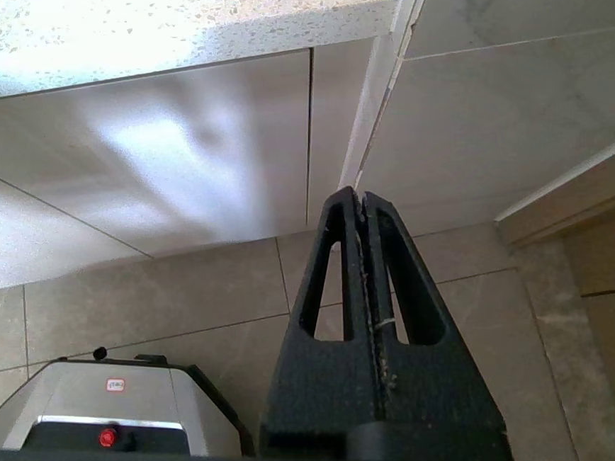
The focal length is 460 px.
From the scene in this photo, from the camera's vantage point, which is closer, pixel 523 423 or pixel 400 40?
pixel 400 40

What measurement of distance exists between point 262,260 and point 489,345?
70.9cm

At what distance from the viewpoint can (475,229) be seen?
55.64 inches

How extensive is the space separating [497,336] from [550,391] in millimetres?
208

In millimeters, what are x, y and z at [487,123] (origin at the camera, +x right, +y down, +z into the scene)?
(226, -134, 562)

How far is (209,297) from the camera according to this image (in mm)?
1309

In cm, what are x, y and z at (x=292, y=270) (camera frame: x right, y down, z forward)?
(-4.3, 12.0, 132.7)

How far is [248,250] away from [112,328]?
0.434 meters

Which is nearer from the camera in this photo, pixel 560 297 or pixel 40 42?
pixel 40 42

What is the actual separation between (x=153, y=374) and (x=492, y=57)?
0.845 m

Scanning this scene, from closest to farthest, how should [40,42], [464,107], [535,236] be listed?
[40,42] < [464,107] < [535,236]

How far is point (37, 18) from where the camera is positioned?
289 millimetres

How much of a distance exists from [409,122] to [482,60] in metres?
0.122

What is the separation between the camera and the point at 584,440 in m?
1.256

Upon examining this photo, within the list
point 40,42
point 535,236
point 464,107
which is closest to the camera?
point 40,42

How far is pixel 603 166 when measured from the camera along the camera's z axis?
0.838 m

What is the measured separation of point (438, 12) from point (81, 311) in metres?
1.275

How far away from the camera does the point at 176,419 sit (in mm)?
894

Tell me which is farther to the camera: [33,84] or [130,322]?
[130,322]

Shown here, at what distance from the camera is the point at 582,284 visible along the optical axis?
1.297 m

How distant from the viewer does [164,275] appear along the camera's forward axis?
131.8cm

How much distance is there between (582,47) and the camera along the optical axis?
15.86 inches

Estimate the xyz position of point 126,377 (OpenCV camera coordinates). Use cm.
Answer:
(-36.7, 29.9, 92.9)
